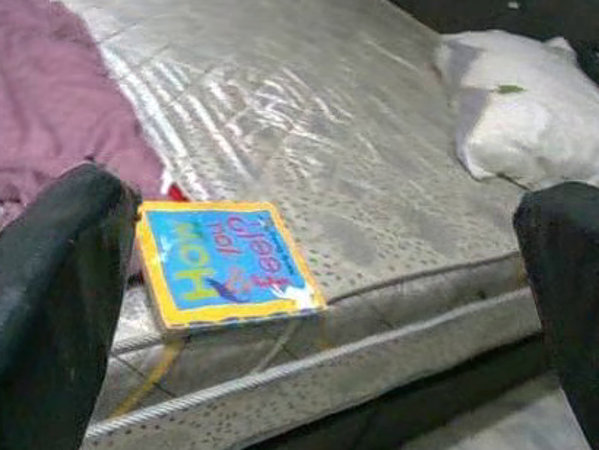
Say which is more distant from the camera: the point at x=177, y=116 or the book at x=227, y=262. Tell me briefly. (Use "skip" if it's out of view.)
The point at x=177, y=116, I'd say.
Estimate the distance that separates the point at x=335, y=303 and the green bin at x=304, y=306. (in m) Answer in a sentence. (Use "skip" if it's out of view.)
skip
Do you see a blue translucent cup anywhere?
No
